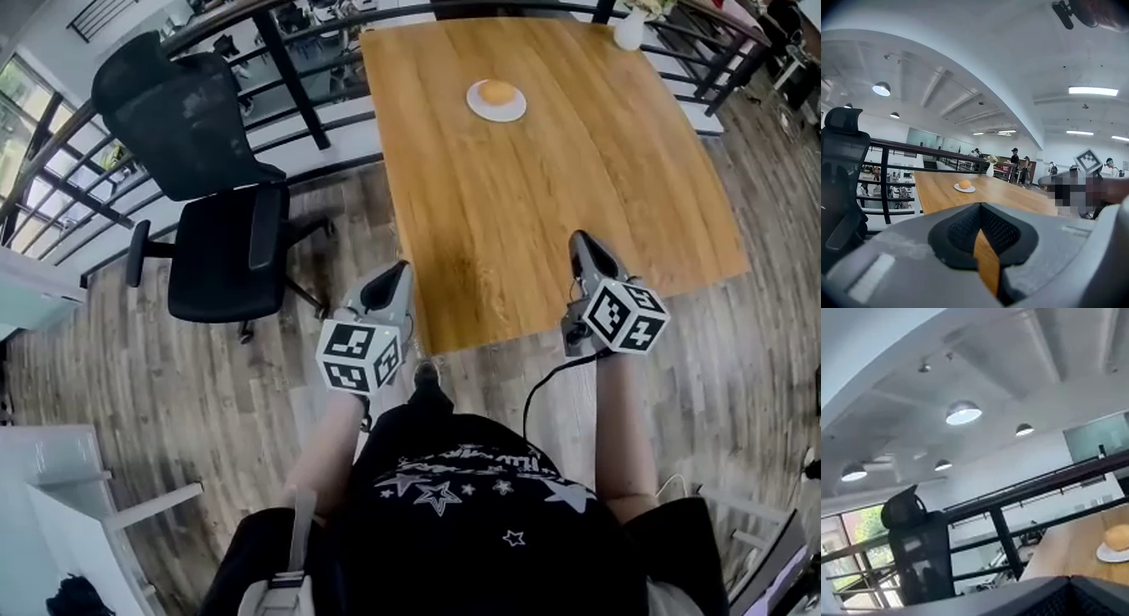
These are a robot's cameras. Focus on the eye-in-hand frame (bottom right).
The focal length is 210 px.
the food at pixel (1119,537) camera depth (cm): 43
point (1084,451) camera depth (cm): 579
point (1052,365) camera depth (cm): 515
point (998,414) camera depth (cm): 675
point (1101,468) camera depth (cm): 89
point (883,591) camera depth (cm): 180
